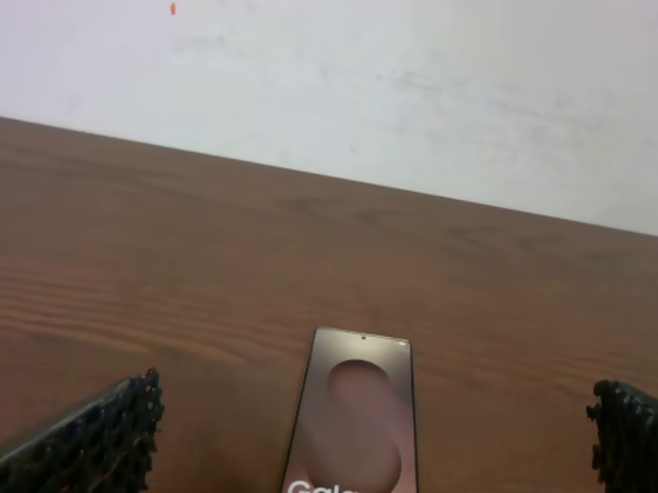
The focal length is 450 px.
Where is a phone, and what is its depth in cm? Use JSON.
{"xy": [351, 456], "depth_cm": 26.9}
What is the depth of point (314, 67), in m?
0.537
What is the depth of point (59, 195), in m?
0.431
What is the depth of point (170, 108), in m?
0.548
